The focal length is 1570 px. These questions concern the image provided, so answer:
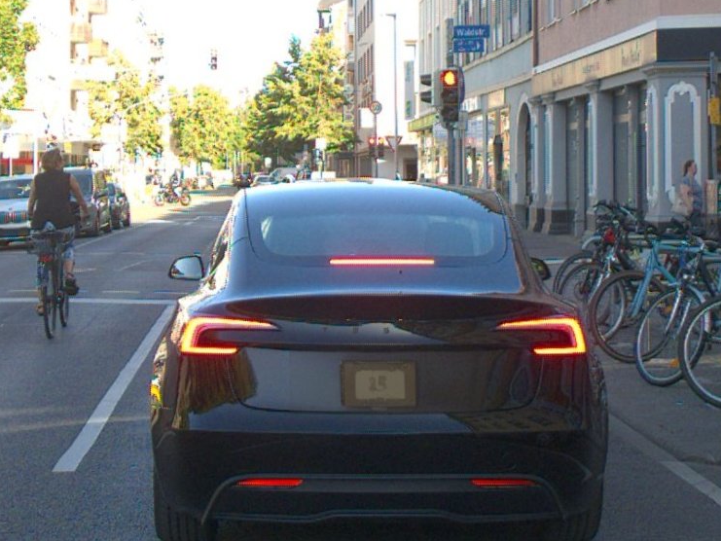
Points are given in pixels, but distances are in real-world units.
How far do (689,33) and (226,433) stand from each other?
74.4 feet

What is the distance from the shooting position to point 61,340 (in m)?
14.7

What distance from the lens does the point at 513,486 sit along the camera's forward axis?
5.78m

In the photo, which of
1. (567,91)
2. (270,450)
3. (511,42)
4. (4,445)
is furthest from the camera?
(511,42)

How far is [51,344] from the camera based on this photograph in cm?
1422

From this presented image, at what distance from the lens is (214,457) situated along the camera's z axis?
227 inches

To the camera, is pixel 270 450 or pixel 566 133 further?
pixel 566 133

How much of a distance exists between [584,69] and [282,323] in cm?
2824

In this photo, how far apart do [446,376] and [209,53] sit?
195 feet

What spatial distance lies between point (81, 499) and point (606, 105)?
2611 cm

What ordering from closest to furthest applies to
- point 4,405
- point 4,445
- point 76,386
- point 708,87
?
point 4,445 < point 4,405 < point 76,386 < point 708,87

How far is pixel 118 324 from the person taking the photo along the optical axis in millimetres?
15937

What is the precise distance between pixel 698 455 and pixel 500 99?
37681 mm

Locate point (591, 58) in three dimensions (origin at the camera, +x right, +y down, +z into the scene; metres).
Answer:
(4.81, -4.21, 32.70)

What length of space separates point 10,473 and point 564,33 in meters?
29.3

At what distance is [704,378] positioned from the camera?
10.4 metres

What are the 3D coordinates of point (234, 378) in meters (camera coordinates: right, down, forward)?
(-0.48, 0.39, 5.94)

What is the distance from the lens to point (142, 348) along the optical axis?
13.6 m

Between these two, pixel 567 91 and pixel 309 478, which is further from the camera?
pixel 567 91

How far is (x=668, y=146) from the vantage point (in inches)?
1077

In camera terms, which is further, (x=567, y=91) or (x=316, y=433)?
(x=567, y=91)

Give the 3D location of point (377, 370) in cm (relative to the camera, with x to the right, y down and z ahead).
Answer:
(6, 34, 574)

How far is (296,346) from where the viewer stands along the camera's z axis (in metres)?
5.72
